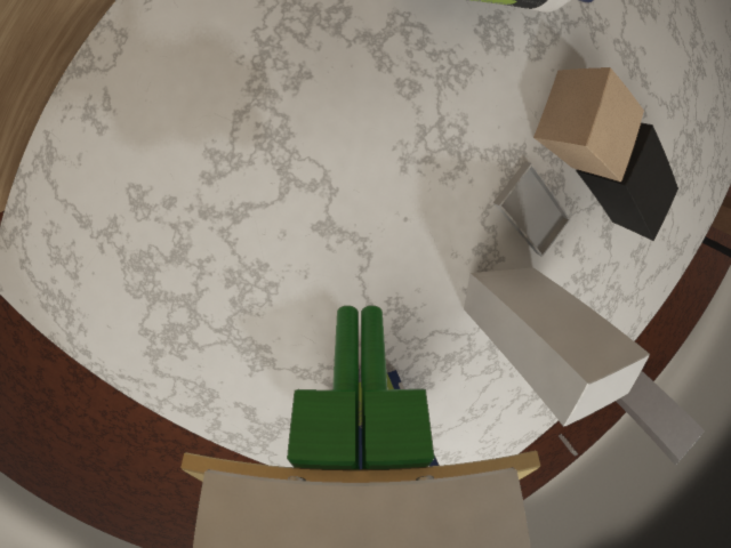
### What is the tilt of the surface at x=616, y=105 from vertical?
90 degrees

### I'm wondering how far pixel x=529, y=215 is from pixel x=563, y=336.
5.0 in

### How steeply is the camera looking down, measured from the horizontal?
62 degrees

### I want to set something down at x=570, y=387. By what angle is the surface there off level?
90 degrees

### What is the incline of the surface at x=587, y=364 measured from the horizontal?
90 degrees

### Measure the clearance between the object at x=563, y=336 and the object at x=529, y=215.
0.6 in

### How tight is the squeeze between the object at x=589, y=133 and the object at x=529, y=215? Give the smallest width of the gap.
0.9 in

